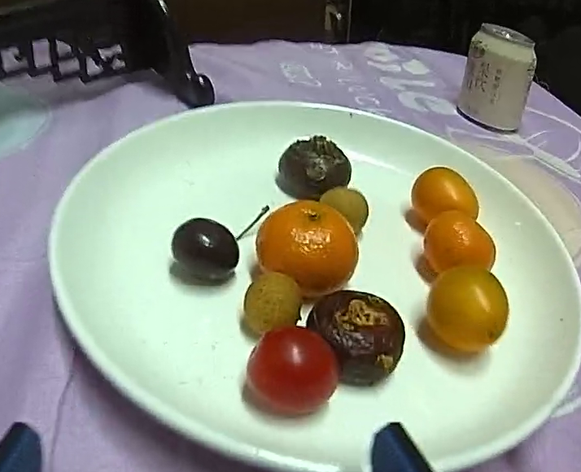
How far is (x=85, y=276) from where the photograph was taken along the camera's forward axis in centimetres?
19.2

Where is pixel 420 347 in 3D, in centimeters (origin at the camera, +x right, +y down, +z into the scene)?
(5.8, 4.7, 21.2)

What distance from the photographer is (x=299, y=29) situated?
106.4 cm

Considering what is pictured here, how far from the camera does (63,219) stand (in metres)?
0.20

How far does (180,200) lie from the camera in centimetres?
27.3

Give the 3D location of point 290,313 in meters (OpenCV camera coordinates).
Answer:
(0.000, 0.030, 0.194)

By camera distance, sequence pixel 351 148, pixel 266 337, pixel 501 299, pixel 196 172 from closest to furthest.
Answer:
pixel 266 337 → pixel 501 299 → pixel 196 172 → pixel 351 148

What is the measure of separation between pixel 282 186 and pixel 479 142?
20.5cm

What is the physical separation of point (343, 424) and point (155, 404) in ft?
0.24

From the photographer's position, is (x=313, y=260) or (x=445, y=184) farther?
(x=445, y=184)

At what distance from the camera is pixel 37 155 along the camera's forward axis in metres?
0.32

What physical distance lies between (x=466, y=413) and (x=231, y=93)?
327 millimetres

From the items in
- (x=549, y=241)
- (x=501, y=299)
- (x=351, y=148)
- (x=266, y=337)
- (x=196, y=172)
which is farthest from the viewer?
(x=351, y=148)

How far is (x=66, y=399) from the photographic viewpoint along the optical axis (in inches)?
6.71

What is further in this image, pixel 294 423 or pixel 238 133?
pixel 238 133

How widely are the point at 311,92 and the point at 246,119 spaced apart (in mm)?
147

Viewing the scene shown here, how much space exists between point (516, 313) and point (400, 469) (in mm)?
164

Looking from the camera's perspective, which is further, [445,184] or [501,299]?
[445,184]

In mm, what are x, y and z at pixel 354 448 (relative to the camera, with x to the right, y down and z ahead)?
(25, 75, 167)

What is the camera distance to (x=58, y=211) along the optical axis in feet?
0.68

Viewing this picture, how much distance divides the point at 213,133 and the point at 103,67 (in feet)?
0.55

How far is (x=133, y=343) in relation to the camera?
0.18 m

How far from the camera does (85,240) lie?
20.9 cm
